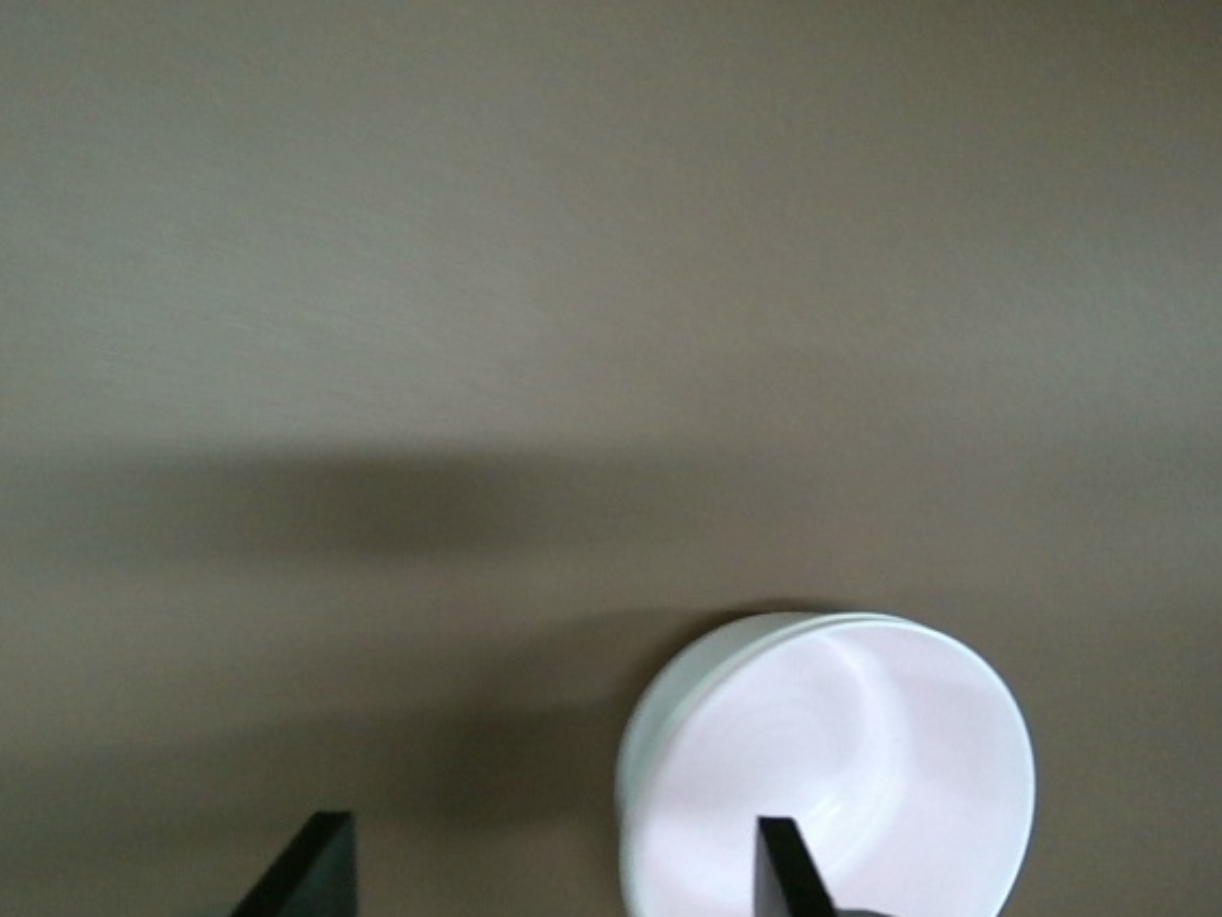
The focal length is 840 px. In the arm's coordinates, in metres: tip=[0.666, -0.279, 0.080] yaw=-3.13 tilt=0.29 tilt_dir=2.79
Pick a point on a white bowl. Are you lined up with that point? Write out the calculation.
White bowl: at (864, 725)
Where the gripper would land: (495, 694)
Offset right in the picture: about 0.112 m
Offset up in the picture: about -0.019 m
Picture right, in the arm's axes = (cos(yaw), sin(yaw)) = (cos(-3.13), sin(-3.13)) = (-1.000, -0.012)
Picture up, in the arm's axes = (-sin(yaw), cos(yaw)) = (0.012, -1.000)
Move = offset right * picture right + offset up * picture up = 0.112 * (-1.000, -0.012) + (-0.019) * (0.012, -1.000) = (-0.112, 0.018) m
Target = tip + move = (0.666, -0.279) + (-0.112, 0.018) = (0.554, -0.261) m
Distance to move = sqrt((-0.112)^2 + 0.018^2) = 0.113 m
Lined up (within 0.02 m)? 0.113 >= 0.02, so no
